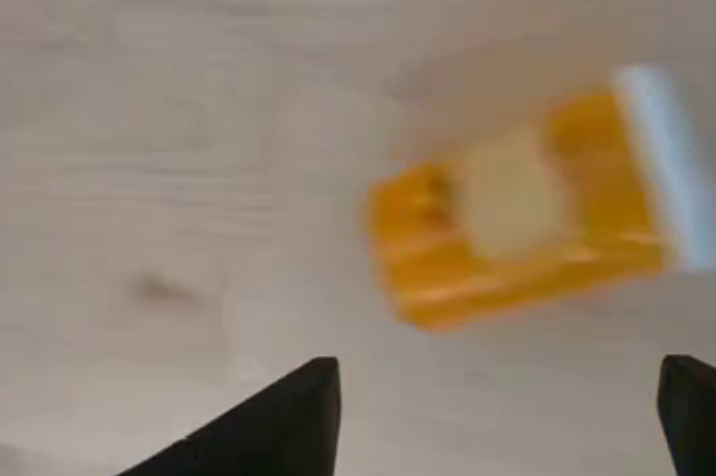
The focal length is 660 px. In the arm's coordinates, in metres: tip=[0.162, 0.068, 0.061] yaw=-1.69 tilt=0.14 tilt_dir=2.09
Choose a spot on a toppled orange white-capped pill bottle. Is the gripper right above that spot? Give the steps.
Toppled orange white-capped pill bottle: at (564, 207)
Where the gripper would land: (501, 296)
Error right in the picture ≈ 0.011 m
Error up in the picture ≈ 0.020 m
Picture right, in the arm's axes = (cos(yaw), sin(yaw)) = (cos(-1.69), sin(-1.69)) = (-0.119, -0.993)
Picture up, in the arm's axes = (-sin(yaw), cos(yaw)) = (0.993, -0.119)
Move = error right × picture right + error up × picture up = 0.011 × (-0.119, -0.993) + 0.020 × (0.993, -0.119) = (0.019, -0.013) m
New position = tip + move = (0.162, 0.068) + (0.019, -0.013) = (0.181, 0.055) m
Length of the move = √(0.019² + (-0.013)²) = 0.023 m
Lined up (within 0.02 m)? 0.023 ≥ 0.02, so no
